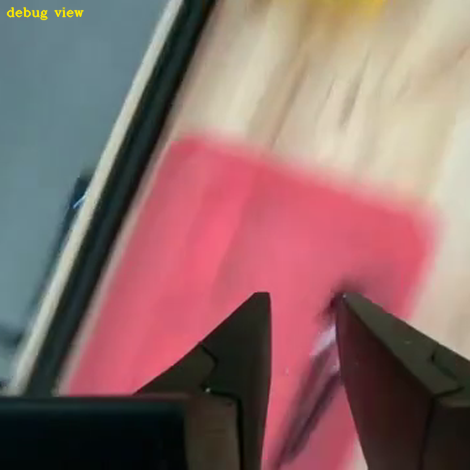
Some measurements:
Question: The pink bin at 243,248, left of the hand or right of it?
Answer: Left.

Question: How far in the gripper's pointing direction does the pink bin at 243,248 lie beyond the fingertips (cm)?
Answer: 22.4 cm.

